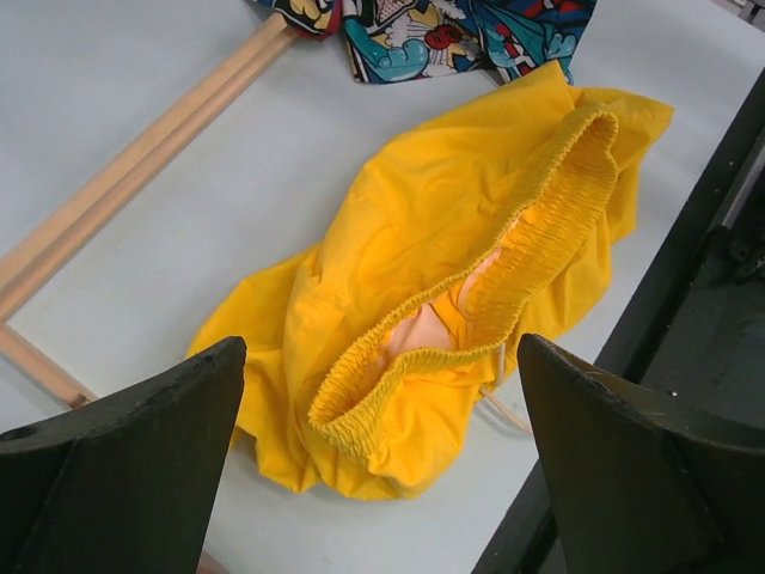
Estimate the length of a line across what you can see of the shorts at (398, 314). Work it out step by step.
True span ≈ 45.5 cm
Opposite edges: (258, 469), (604, 88)
Span in pixels = √((604 - 258)² + (469 - 88)²) = 515 px
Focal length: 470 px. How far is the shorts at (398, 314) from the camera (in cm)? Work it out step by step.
Depth = focal length × true span / span in pixels = 470 × 45.5 / 515 = 41.5 cm
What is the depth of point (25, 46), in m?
0.462
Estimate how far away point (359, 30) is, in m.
0.475
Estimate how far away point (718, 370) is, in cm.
42.2
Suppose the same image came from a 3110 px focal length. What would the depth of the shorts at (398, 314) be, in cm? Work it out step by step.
Depth = focal length × true span / span in pixels = 3110 × 45.5 / 515 = 274.8 cm
